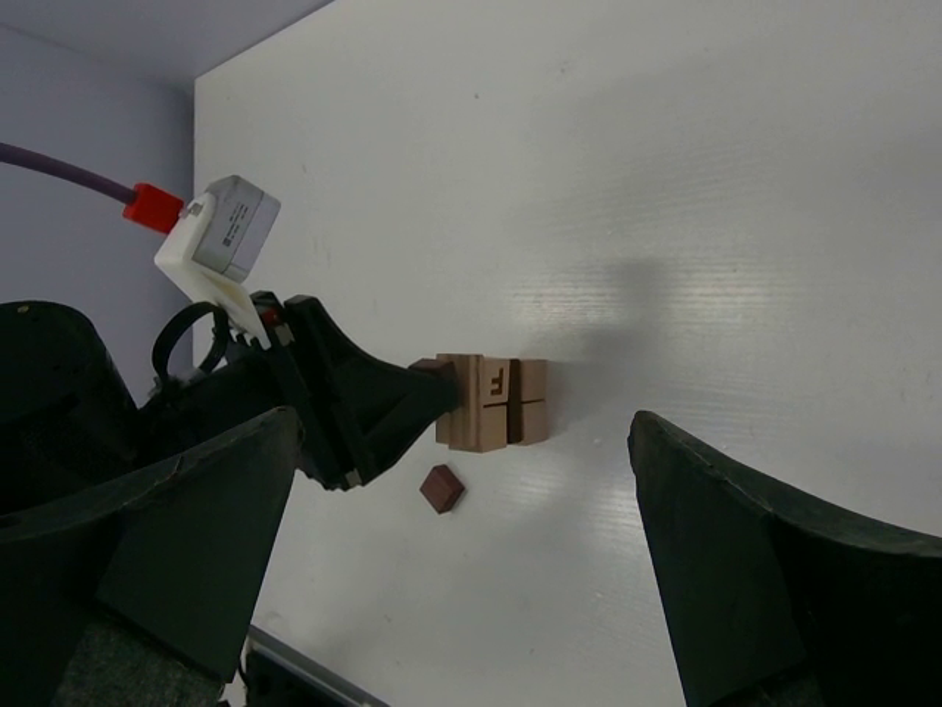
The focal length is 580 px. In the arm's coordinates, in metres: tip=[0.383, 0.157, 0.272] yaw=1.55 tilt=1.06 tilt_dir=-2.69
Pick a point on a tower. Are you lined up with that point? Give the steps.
Tower: at (498, 401)
Spot straight below the gripper: (747, 387)
Gap right in the picture: about -0.142 m
Gap up in the picture: about -0.012 m
Picture right, in the arm's axes = (cos(yaw), sin(yaw)) = (cos(1.55), sin(1.55)) = (0.021, 1.000)
Picture up, in the arm's axes = (-sin(yaw), cos(yaw)) = (-1.000, 0.021)
Move = gap right * picture right + gap up * picture up = -0.142 * (0.021, 1.000) + (-0.012) * (-1.000, 0.021) = (0.009, -0.142) m
Target = tip + move = (0.383, 0.157) + (0.009, -0.142) = (0.392, 0.015) m
Length of the move = sqrt(0.009^2 + (-0.142)^2) = 0.142 m
Lined up (within 0.02 m)? 0.142 >= 0.02, so no
